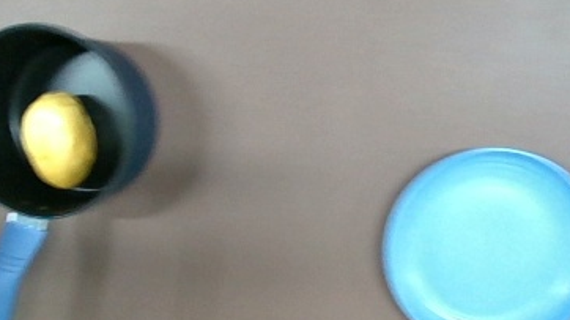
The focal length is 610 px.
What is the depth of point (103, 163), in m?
0.62
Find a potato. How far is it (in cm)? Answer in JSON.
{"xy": [59, 141], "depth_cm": 56.5}
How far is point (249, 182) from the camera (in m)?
0.60
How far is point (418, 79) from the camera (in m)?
0.57
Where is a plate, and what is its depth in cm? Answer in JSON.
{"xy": [493, 249], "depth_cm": 58.2}
